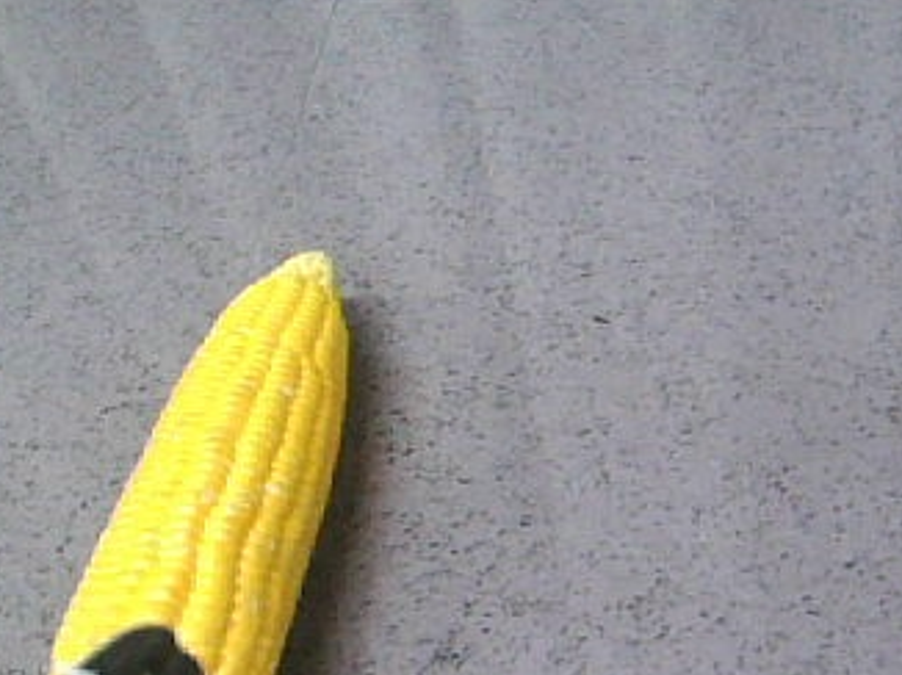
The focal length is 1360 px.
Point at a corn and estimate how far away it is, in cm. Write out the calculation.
Pixel: (203, 551)
Endpoints: (144, 453), (316, 531)
Size in pixels = sqrt((316 - 144)^2 + (531 - 453)^2) = 189 px
Real size: about 4.6 cm
Depth = focal length * real size / size in pixels = 1360 * 4.6 / 189 = 33.1 cm
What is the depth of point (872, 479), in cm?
37.1
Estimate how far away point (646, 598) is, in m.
0.346
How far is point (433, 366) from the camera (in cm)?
42.7
